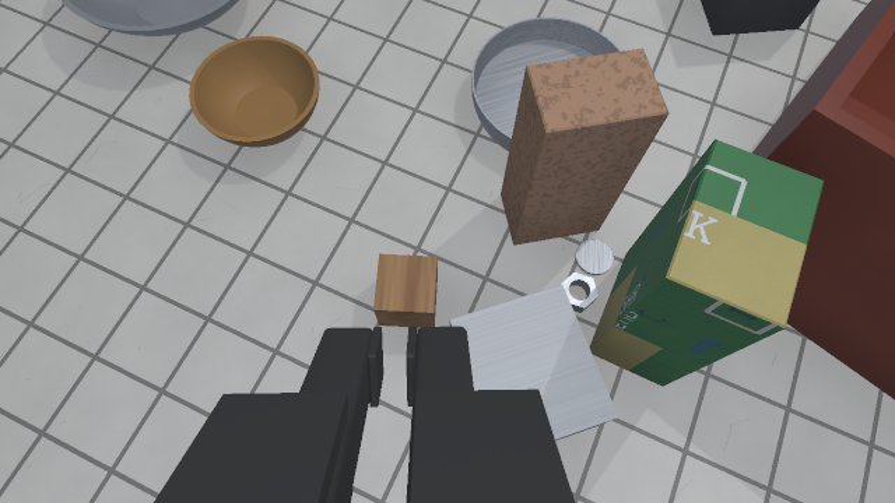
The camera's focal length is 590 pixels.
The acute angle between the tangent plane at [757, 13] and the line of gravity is 0 deg.
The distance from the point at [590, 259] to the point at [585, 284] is 2 centimeters.
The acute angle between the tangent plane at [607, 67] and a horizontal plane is 0 deg.
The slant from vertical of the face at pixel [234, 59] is 21 deg.
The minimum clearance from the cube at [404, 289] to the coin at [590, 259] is 8 centimeters.
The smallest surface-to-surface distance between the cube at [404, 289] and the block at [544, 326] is 1 centimeter.
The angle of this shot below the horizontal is 68 deg.
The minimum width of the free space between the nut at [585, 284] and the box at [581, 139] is 3 centimeters.
